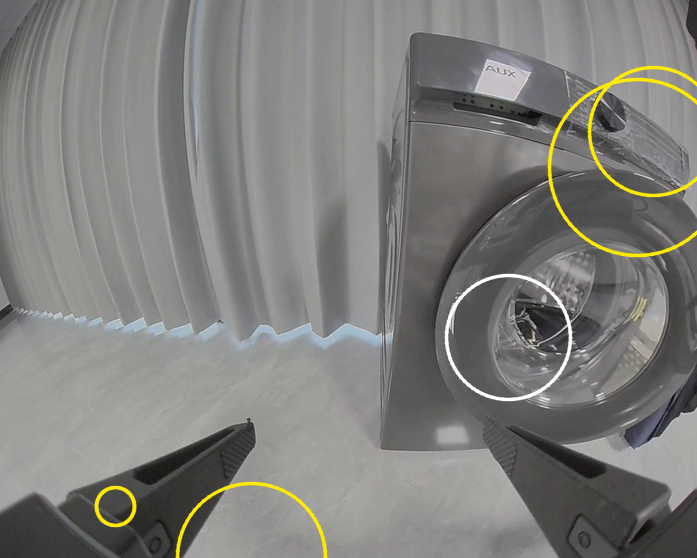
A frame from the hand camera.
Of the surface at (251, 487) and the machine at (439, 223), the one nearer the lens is the machine at (439, 223).
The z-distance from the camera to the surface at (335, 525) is 38.3 cm.
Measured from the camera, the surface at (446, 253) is 32.7 cm away.
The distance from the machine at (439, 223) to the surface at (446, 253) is 4.4 cm.
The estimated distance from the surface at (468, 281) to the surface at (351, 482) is 55.3 cm.
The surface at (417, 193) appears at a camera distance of 30.0 cm.
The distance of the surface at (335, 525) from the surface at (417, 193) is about 67.2 cm.
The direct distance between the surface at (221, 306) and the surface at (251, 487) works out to 75.3 cm.
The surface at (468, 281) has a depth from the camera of 31.1 cm.
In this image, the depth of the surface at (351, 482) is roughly 48.3 cm.
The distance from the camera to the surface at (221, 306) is 101.8 cm.
